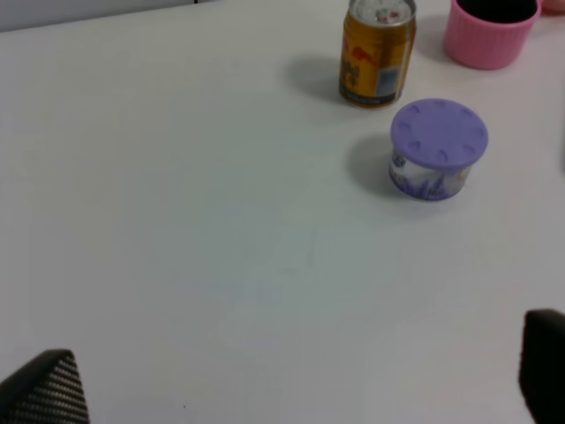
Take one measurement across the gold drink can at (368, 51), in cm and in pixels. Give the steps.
True size ≈ 6.4 cm
Opposite edges: (342, 49), (410, 55)
Size in the image = √((410 − 342)² + (55 − 49)²) = 68 px
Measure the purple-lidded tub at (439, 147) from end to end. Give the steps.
True size ≈ 8.6 cm
Opposite edges: (438, 200), (440, 99)
Size in the image = √((440 − 438)² + (200 − 99)²) = 101 px
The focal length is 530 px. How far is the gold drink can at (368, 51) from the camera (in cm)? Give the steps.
Distance from the camera = focal length × true size / size in the image = 530 × 6.4 / 68 = 49.9 cm
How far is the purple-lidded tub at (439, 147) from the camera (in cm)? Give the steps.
Distance from the camera = focal length × true size / size in the image = 530 × 8.6 / 101 = 45.1 cm
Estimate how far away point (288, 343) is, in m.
0.38
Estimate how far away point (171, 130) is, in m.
0.52
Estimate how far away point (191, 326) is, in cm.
39.2
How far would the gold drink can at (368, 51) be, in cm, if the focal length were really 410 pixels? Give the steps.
Distance from the camera = focal length × true size / size in the image = 410 × 6.4 / 68 = 38.6 cm
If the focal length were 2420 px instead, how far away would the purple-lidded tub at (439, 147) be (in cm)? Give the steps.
Distance from the camera = focal length × true size / size in the image = 2420 × 8.6 / 101 = 206.1 cm
